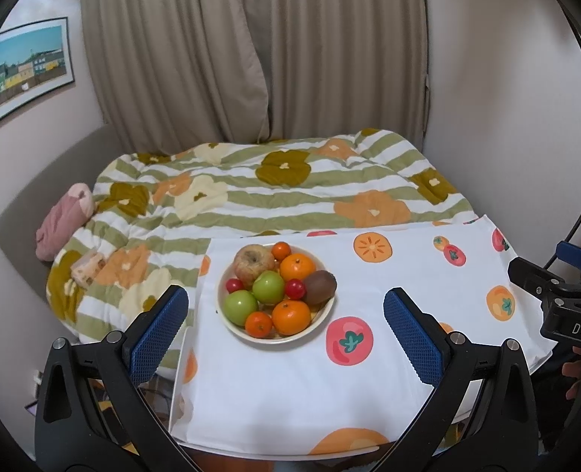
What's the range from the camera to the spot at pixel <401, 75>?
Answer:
It's 1043 millimetres away.
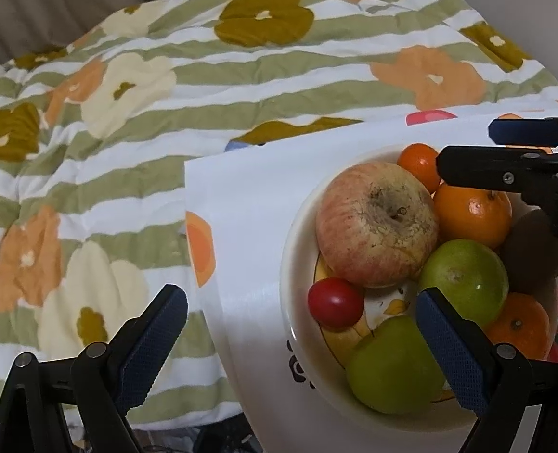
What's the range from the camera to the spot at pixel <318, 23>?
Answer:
It's 589 millimetres away.
